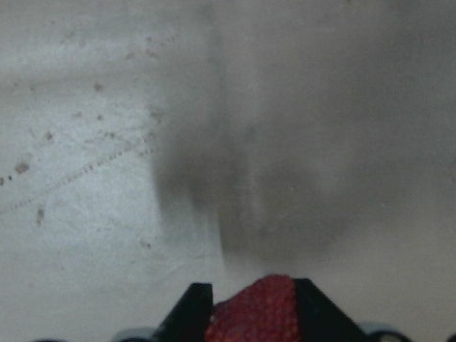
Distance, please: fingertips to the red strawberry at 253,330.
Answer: around 42mm
